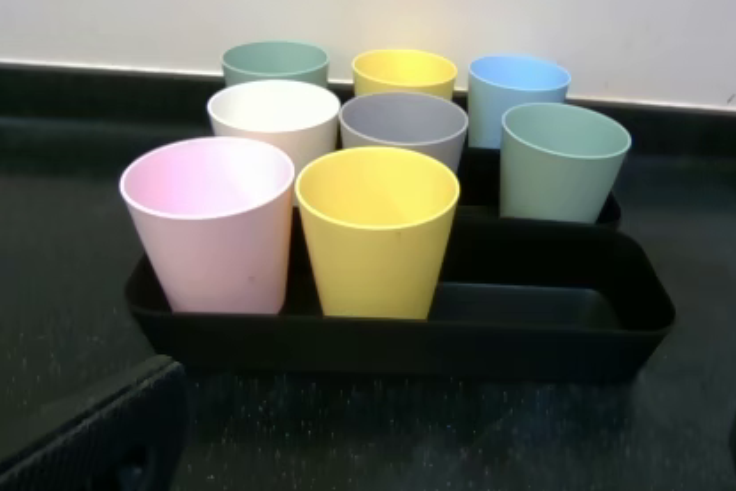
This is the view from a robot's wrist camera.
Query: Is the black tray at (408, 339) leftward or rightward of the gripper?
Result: Left.
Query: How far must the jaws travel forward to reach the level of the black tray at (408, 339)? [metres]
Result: I'd say 0.142 metres.
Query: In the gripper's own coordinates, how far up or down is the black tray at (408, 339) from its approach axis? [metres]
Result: Move the gripper 0.089 metres down.
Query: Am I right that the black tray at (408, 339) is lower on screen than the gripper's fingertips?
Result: No.
